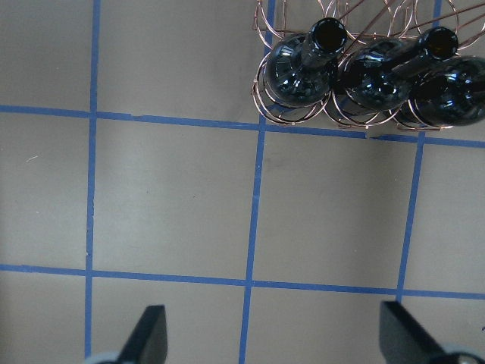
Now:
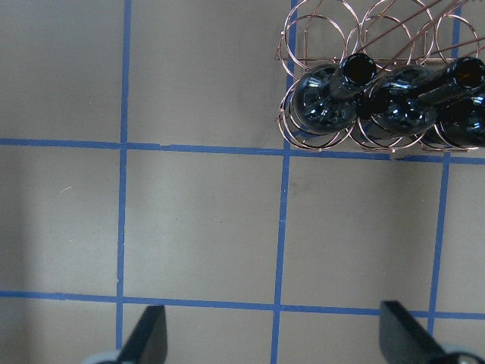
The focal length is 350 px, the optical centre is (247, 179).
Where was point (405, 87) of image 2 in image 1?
[379, 60]
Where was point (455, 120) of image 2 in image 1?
[429, 97]
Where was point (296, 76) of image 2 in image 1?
[272, 47]
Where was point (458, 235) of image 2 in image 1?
[429, 215]
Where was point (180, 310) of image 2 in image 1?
[151, 284]
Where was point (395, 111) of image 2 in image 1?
[368, 85]
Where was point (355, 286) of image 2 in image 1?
[326, 263]
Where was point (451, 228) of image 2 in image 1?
[422, 208]
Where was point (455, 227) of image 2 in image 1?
[426, 207]
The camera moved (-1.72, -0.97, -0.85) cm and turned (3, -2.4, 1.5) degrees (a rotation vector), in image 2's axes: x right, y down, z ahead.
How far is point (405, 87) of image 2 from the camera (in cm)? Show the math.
Match in image 1: (379, 60)
Lens distortion: small
Without the rotation = (379, 60) rotated by (-3, 2.4, -1.5) degrees = (391, 75)
Disparity in x = 391 - 405 = -14 px
Pixels from centre = 391 - 247 = 144 px
Depth = (focal length × move right - pixels from centre × move ahead) / disparity = (350 × (-1.72) - 144 × (-0.85)) / (-14) = (-602 - (-122.4)) / (-14) = -479.6 / (-14) = 34.3 cm
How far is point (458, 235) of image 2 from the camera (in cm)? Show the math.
Match in image 1: (429, 215)
Lens distortion: small
Without the rotation = (429, 215) rotated by (-3, 2.4, -1.5) degrees = (450, 230)
Disparity in x = 450 - 458 = -8 px, too small to triangulate
Depth by eye ≈ 52.9 cm
